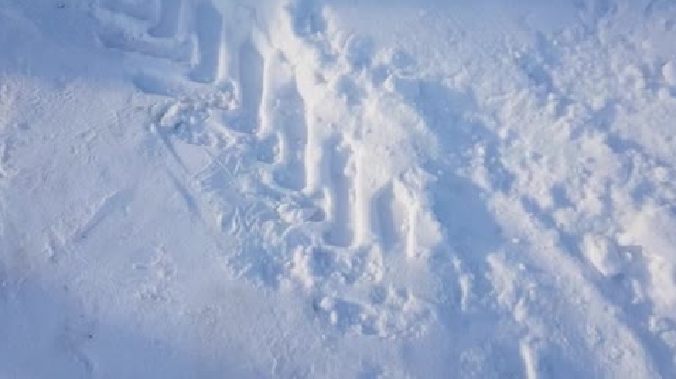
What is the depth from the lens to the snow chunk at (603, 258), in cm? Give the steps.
Opposite edges: (586, 234), (620, 272)
Physical size parallel to the image plane: about 21.4 cm
Size in the image = sqrt((620 - 586)^2 + (272 - 234)^2) = 51 px
Focal length: about 600 px
Distance = focal length * physical size / size in the image = 600 * 21.4 / 51 = 251.8 cm
